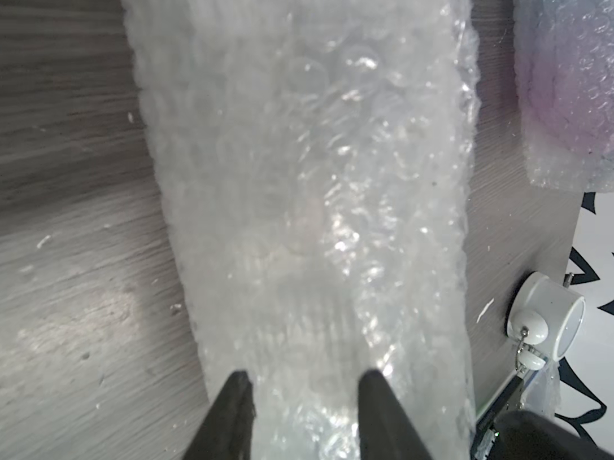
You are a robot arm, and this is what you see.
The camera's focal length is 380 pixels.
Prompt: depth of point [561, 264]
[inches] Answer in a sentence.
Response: I'd estimate 22.7 inches.

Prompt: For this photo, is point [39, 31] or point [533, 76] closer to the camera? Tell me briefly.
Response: Point [39, 31], I think.

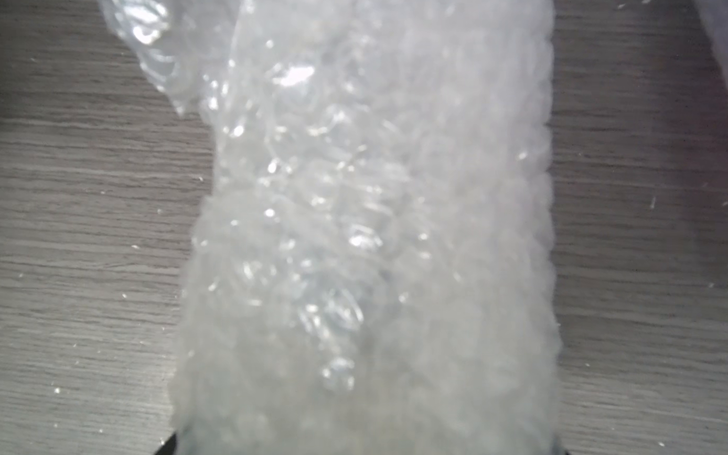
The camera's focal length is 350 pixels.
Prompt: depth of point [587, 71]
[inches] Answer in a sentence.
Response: I'd estimate 4.6 inches.

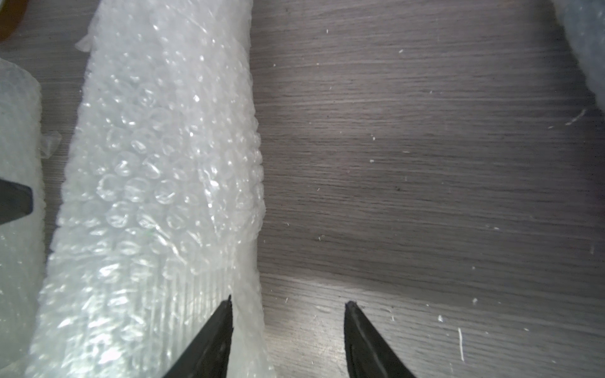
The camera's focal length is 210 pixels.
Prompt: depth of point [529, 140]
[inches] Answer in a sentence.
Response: I'd estimate 4.7 inches.

